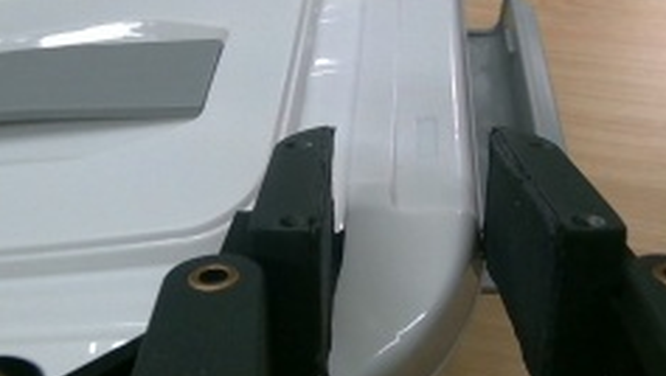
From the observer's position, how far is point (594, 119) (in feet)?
0.917

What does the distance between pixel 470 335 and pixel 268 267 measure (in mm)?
173

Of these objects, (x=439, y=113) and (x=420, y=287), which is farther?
(x=439, y=113)

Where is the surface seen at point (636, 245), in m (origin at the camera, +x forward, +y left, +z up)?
(0.236, -0.119, -0.023)

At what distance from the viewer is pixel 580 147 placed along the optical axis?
272mm

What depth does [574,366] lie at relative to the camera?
76mm

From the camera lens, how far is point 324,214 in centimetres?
8.0

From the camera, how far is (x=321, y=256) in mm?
76

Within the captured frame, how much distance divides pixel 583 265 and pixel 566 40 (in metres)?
0.278

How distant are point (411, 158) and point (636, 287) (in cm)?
4.8

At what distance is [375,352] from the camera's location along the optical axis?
0.282ft

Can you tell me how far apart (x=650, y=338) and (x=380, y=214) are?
0.046 meters

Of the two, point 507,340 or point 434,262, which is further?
point 507,340

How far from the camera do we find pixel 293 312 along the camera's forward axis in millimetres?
76

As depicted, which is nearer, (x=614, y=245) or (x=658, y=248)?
(x=614, y=245)

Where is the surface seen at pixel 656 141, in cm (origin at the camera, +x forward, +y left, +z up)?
(26.4, -14.4, 2.1)

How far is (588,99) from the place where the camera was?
0.289m
